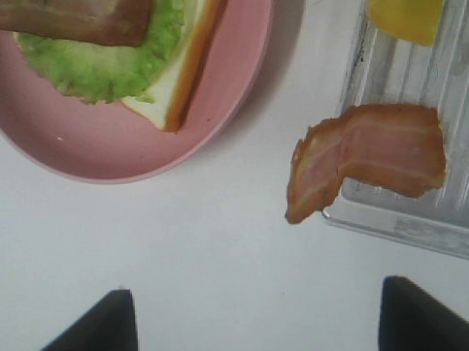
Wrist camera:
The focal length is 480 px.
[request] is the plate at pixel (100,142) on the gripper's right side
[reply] No.
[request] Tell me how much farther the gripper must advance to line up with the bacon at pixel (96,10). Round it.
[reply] Roughly 20 cm.
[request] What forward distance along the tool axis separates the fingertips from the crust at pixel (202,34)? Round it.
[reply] Roughly 19 cm.
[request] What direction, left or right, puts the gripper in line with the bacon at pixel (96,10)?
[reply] Left.
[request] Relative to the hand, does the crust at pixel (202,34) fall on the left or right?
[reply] Left.
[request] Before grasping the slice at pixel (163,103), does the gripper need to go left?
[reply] Yes.
